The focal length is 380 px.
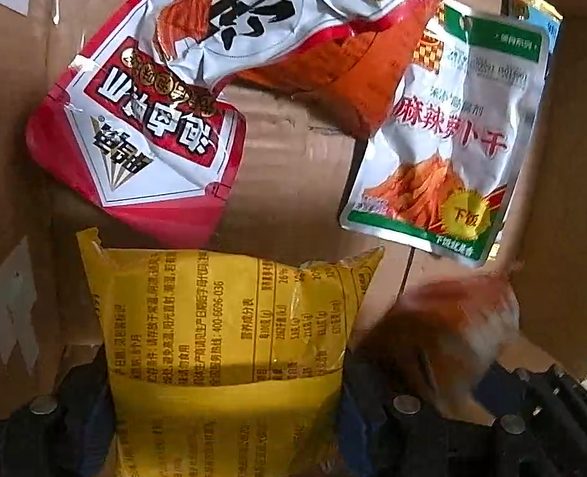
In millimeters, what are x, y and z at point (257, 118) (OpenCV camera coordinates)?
(-15, -53, 162)

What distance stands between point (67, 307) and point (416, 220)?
0.617ft

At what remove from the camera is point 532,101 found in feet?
0.531

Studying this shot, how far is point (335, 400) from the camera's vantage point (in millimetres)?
92

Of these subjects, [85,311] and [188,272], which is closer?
[188,272]

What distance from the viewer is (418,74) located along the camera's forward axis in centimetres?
16.8

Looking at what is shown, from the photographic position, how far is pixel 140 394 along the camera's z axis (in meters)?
0.078

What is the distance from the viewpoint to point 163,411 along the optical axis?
7.9cm

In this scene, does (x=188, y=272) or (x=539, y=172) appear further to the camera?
(x=539, y=172)

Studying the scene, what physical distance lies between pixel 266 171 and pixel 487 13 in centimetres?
15.3

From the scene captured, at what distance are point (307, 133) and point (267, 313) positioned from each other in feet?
0.362

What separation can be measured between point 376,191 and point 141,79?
0.123m

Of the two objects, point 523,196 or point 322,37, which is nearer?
point 322,37

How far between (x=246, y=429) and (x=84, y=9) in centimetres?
16.4

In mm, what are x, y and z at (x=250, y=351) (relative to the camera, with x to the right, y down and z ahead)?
(-9, 25, 83)

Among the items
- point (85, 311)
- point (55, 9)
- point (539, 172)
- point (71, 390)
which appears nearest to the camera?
point (71, 390)

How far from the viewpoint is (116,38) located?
124 mm

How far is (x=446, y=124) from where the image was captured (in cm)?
18.5

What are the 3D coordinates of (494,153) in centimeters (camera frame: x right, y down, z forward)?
(10.8, -4.3, 18.0)

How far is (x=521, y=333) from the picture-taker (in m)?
0.244

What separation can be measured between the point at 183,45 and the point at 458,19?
144mm

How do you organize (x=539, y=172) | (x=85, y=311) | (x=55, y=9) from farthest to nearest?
(x=539, y=172) > (x=85, y=311) > (x=55, y=9)

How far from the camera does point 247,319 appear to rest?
0.271 ft
